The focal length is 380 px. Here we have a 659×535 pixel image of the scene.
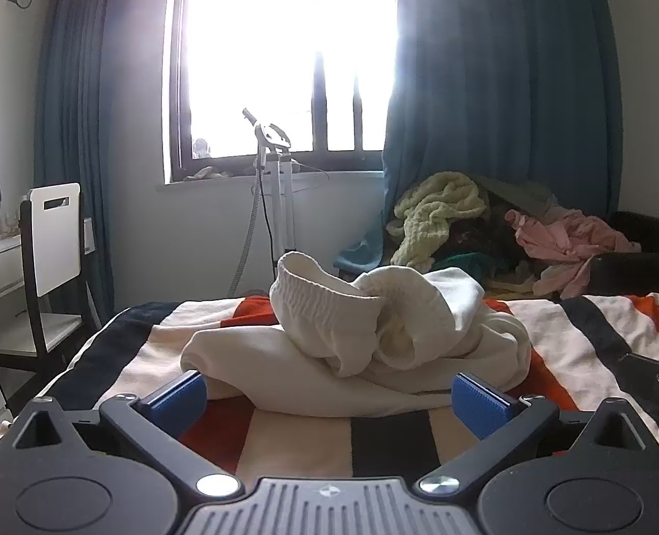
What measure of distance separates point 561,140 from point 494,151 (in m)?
0.435

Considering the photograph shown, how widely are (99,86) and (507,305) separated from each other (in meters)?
2.092

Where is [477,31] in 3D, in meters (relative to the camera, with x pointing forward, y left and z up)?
(1.500, -0.719, 1.171)

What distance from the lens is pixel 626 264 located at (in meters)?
1.068

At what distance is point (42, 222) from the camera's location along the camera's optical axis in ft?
3.387

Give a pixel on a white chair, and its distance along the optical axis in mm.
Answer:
(52,255), 1109 mm

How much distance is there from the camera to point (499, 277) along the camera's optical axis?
4.360ft

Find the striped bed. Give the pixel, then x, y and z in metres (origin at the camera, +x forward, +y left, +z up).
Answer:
(597, 332), at (0.573, -0.500, -0.116)

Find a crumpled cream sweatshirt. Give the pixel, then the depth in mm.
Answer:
(357, 342), 419 mm

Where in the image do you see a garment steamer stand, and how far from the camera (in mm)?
(276,194), 1688 mm

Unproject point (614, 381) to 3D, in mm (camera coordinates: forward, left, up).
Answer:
(441, -438, -170)

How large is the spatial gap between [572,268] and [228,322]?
1.224 meters

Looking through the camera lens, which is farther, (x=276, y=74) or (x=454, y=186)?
(x=276, y=74)

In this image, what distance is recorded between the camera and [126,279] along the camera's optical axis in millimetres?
1840

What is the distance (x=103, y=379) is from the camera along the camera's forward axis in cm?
43.1

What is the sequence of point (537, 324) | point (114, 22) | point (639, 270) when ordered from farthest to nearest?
1. point (114, 22)
2. point (639, 270)
3. point (537, 324)

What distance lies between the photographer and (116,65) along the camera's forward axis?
1.587m

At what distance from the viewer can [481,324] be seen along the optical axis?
18.95 inches

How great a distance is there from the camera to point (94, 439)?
0.078 m

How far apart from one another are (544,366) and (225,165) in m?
1.737

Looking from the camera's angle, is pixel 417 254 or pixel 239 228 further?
pixel 239 228
